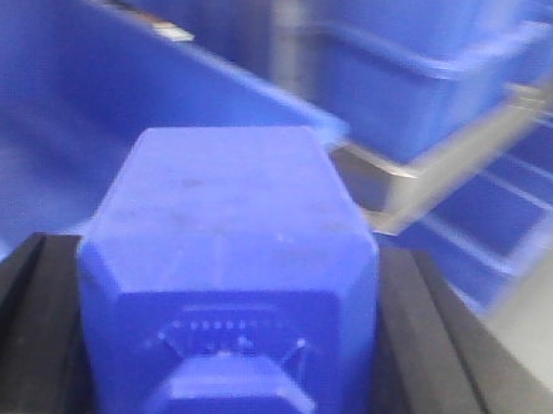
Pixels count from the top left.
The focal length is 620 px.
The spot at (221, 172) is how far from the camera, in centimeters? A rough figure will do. Depth: 11 cm.
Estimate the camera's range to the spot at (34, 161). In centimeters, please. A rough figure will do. Around 71 cm.
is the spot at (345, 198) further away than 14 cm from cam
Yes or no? no
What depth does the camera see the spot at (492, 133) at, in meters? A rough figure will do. 1.04 m, roughly.
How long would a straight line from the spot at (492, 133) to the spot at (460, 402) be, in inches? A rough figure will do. 40 in or so.
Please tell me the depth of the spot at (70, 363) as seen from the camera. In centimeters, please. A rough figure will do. About 8 cm from the camera.
